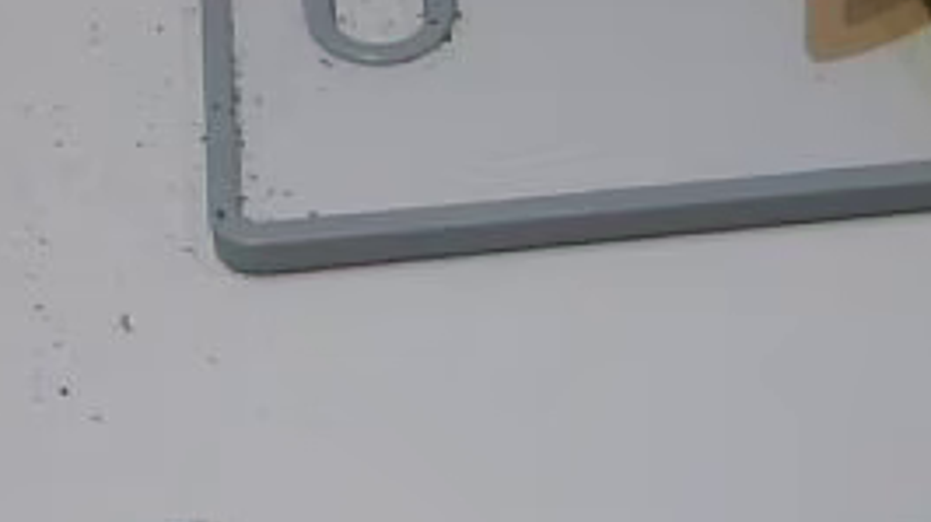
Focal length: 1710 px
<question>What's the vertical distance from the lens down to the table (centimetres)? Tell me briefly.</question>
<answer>The camera is 33.5 centimetres above the table.</answer>
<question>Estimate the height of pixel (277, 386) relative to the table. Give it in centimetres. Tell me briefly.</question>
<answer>Measured up from the table, pixel (277, 386) is at 0.0 centimetres.</answer>
